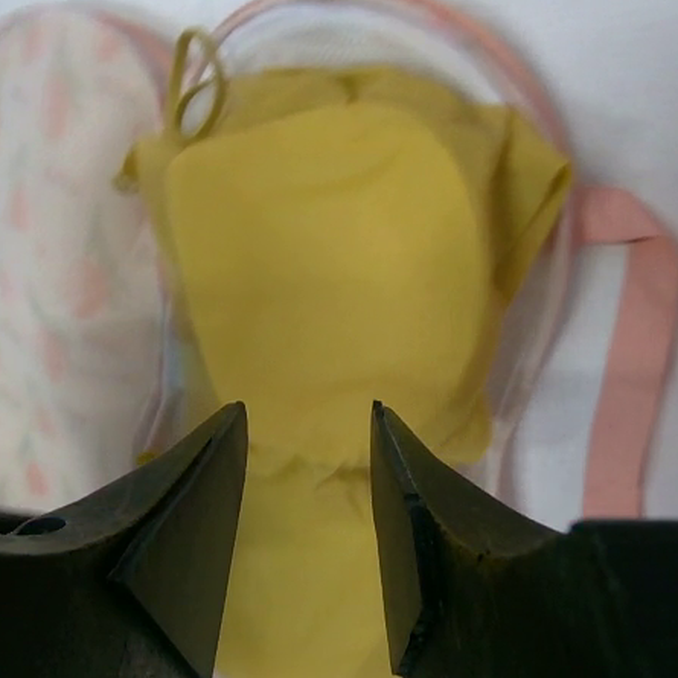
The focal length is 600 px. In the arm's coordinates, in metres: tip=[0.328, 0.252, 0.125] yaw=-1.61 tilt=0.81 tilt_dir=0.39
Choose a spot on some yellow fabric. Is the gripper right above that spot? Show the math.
Yellow fabric: pixel (354, 226)
Where the gripper would land: (386, 373)
Error right in the picture ≈ -0.017 m
Error up in the picture ≈ 0.050 m
Picture right, in the arm's axes = (cos(yaw), sin(yaw)) = (cos(-1.61), sin(-1.61)) = (-0.039, -0.999)
Picture up, in the arm's axes = (-sin(yaw), cos(yaw)) = (0.999, -0.039)
Move = error right * picture right + error up * picture up = -0.017 * (-0.039, -0.999) + 0.050 * (0.999, -0.039) = (0.051, 0.015) m
Target = tip + move = (0.328, 0.252) + (0.051, 0.015) = (0.379, 0.267) m
Distance to move = sqrt(0.051^2 + 0.015^2) = 0.053 m
Lined up (within 0.02 m)? 0.053 >= 0.02, so no
